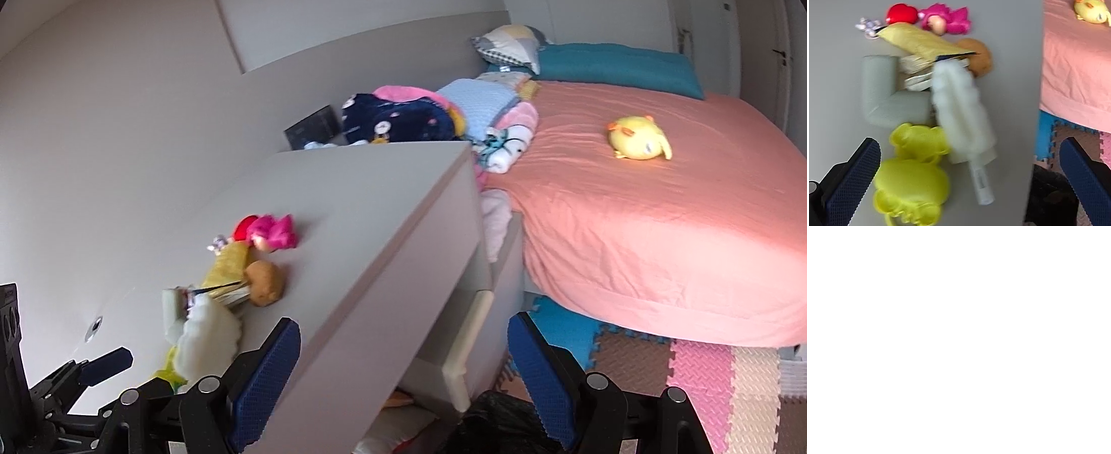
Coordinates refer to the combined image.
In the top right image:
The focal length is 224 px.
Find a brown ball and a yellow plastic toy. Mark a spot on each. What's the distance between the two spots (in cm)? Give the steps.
Brown ball: pixel (979, 60), depth ≈ 22.6 cm
Yellow plastic toy: pixel (912, 185), depth ≈ 12.9 cm
Difference in the image plane ≈ 10.1 cm
Depth difference = 22.6 − 12.9 = 9.7 cm
Total distance = √(difference in the image plane² + depth difference²) = √(10.1² + 9.7²) = 14.0 cm
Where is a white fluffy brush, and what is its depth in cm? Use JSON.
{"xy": [962, 113], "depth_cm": 15.9}
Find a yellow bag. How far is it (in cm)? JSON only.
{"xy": [919, 42], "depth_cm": 21.3}
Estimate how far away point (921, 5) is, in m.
0.351
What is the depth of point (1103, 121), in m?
0.995
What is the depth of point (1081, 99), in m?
0.951
